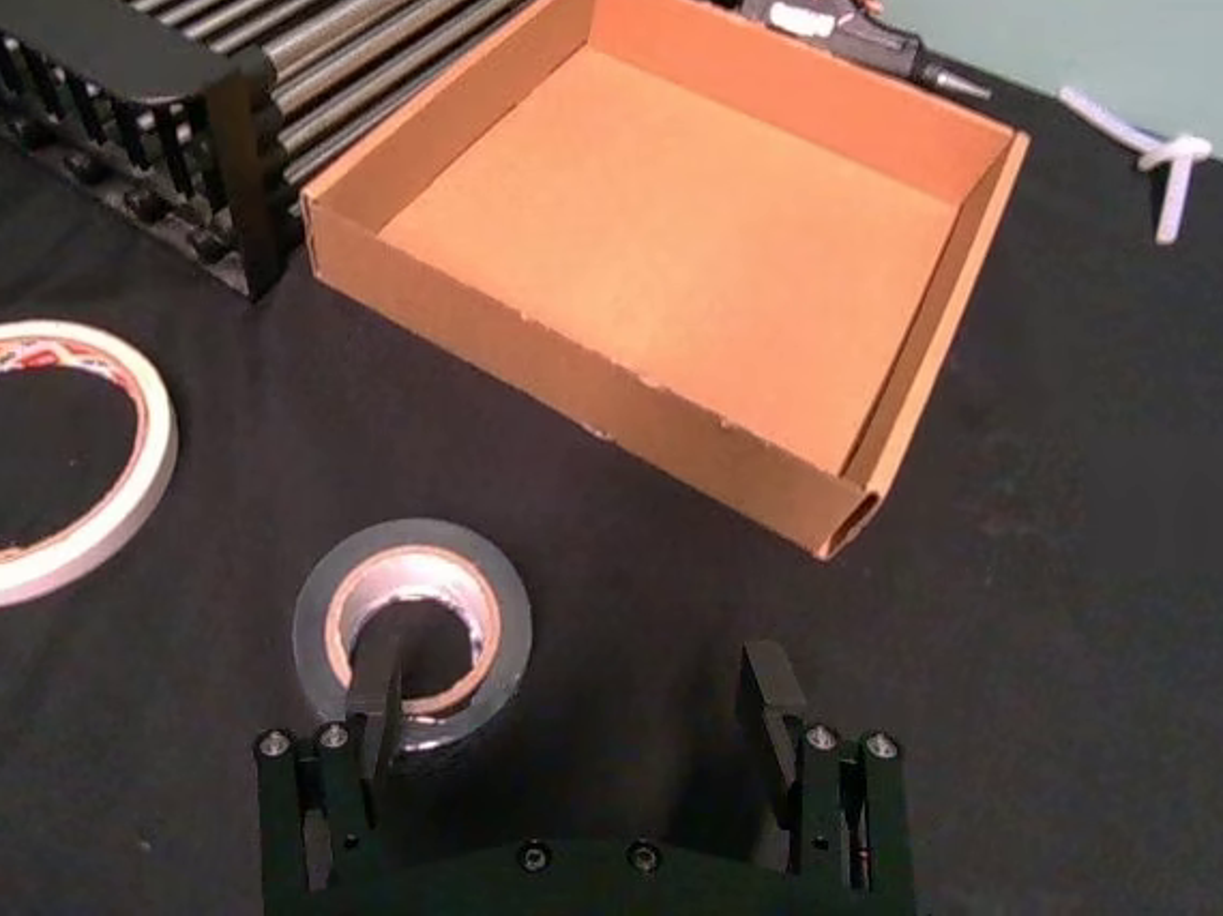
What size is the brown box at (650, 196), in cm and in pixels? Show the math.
Actual span ≈ 20.0 cm
Edge pixels: (439, 80), (943, 357)
Span in pixels = sqrt((943 - 439)^2 + (357 - 80)^2) = 575 px
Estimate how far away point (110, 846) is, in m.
0.20
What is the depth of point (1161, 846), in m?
0.22
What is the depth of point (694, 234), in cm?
33.4
